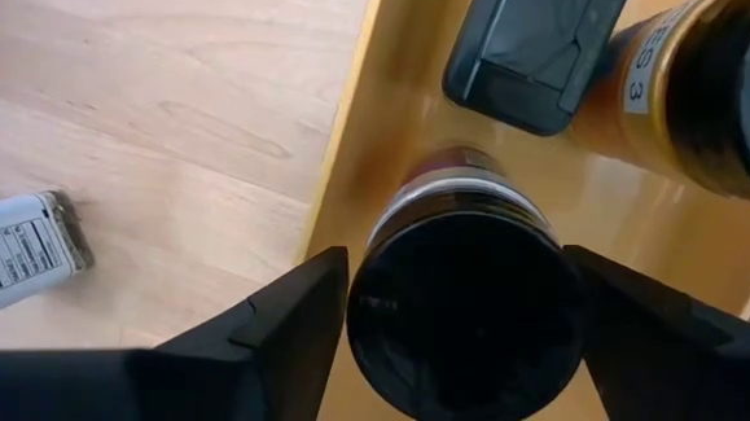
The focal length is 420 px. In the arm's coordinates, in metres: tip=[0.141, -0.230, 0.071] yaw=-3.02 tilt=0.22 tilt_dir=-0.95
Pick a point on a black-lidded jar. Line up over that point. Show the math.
Black-lidded jar: at (463, 294)
Where the gripper would land: (455, 261)
Gap right in the picture ≈ 0.001 m
Gap up in the picture ≈ 0.004 m
Picture right, in the arm's axes = (cos(yaw), sin(yaw)) = (cos(-3.02), sin(-3.02)) = (-0.993, -0.121)
Picture up, in the arm's axes = (-sin(yaw), cos(yaw)) = (0.121, -0.993)
Move = gap right * picture right + gap up * picture up = 0.001 * (-0.993, -0.121) + 0.004 * (0.121, -0.993) = (-0.001, -0.004) m
New position = tip + move = (0.141, -0.230) + (-0.001, -0.004) = (0.140, -0.234) m
Distance to move = sqrt((-0.001)^2 + (-0.004)^2) = 0.004 m
Lined up before the move (within 0.02 m)? 0.004 < 0.02, so yes
